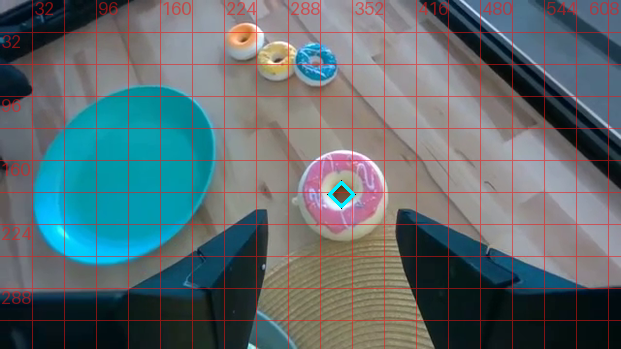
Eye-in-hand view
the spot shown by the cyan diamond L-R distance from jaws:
right 18 mm
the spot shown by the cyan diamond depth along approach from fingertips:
175 mm
